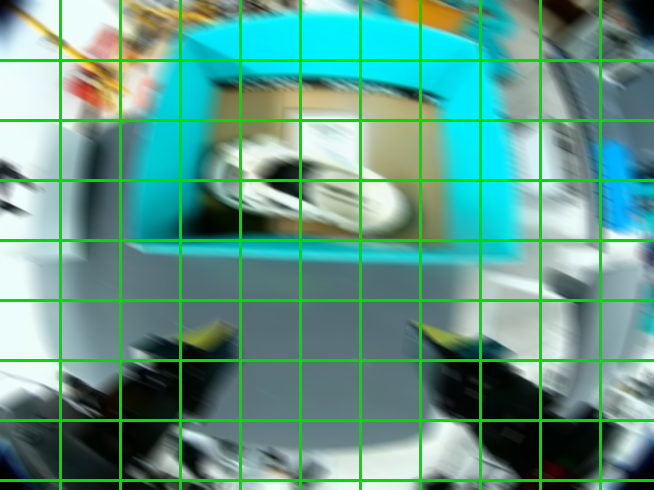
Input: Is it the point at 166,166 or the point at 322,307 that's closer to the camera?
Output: The point at 166,166.
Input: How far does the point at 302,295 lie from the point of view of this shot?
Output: 34.8 centimeters.
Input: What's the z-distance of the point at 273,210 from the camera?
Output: 27.9 centimeters.
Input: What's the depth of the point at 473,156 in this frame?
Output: 26.7 centimeters.
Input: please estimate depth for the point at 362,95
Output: 33.9 centimeters.
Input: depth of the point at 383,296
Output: 34.9 centimeters.
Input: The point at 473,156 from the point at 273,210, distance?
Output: 26.9 centimeters.
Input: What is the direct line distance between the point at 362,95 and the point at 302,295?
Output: 33.0 centimeters.
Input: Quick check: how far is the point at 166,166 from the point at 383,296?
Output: 34.5 centimeters.
